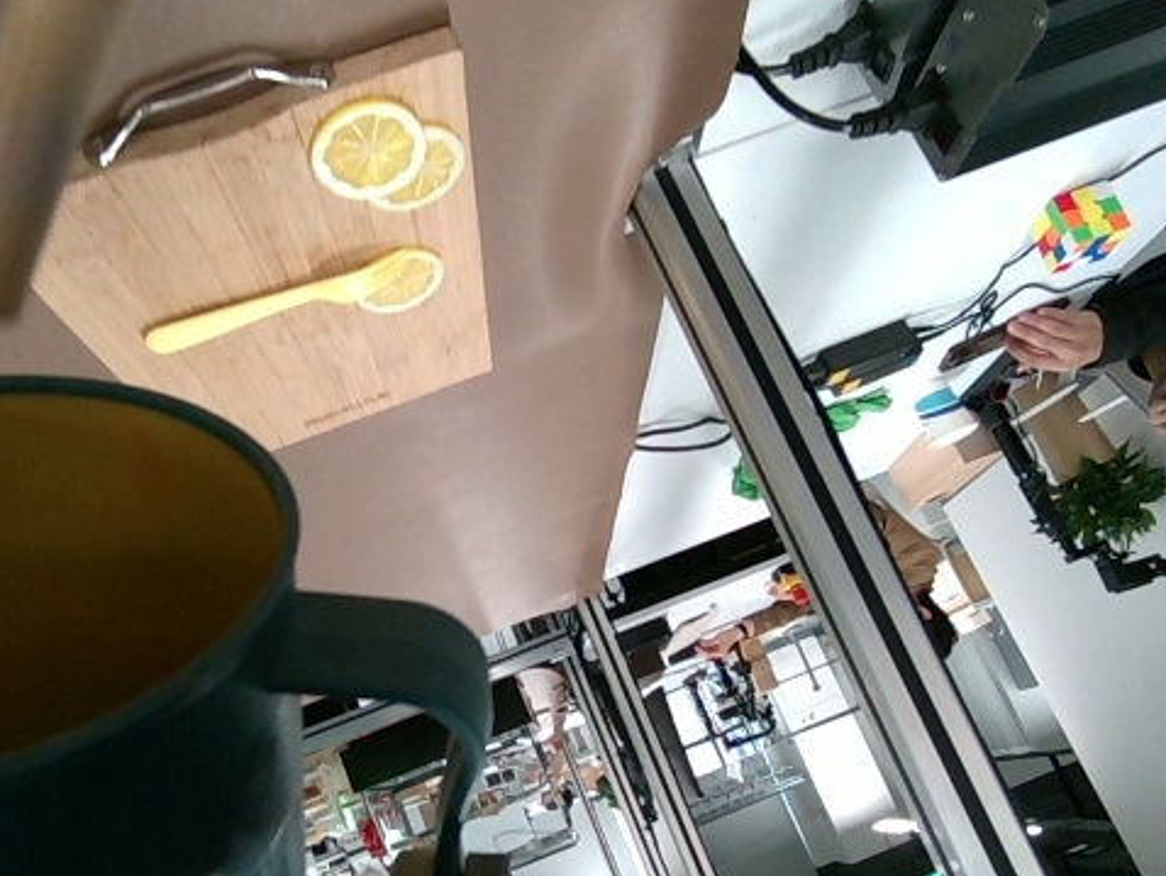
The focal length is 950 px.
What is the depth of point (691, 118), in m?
0.550
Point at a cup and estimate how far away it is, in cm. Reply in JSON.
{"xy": [23, 638], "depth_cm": 16.2}
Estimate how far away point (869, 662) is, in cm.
51.7
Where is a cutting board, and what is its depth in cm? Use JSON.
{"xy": [206, 215], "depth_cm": 47.4}
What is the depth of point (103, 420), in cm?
14.5
